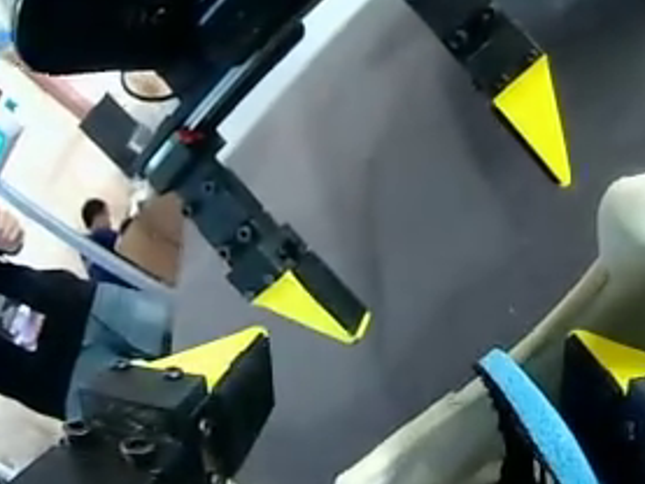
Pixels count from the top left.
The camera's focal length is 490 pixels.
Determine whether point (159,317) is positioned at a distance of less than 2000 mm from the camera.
Yes
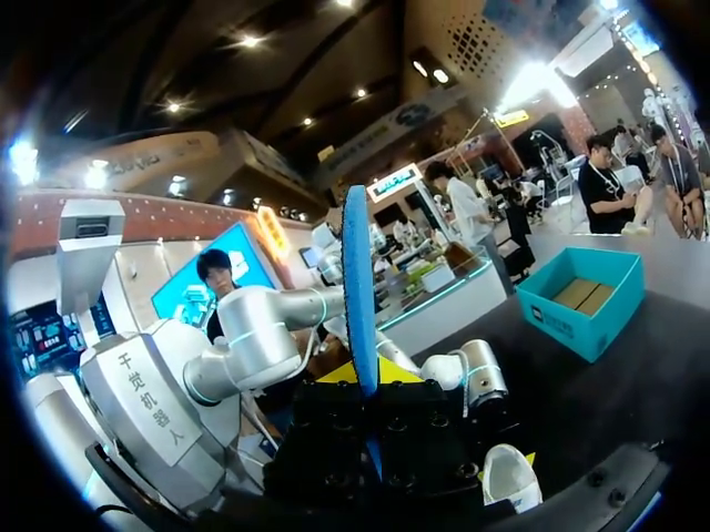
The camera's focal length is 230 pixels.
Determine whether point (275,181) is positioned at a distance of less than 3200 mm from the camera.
No
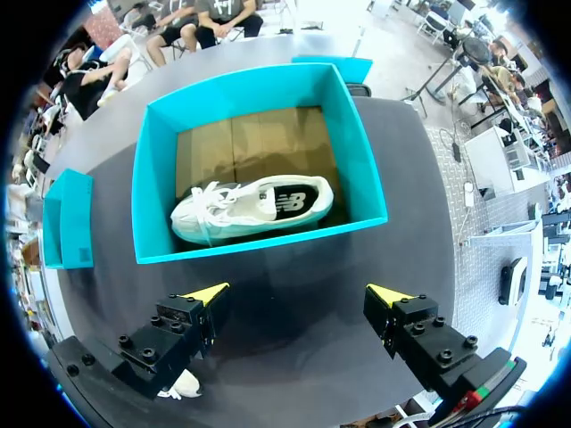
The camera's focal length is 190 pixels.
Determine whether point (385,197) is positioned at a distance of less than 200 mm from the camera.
No
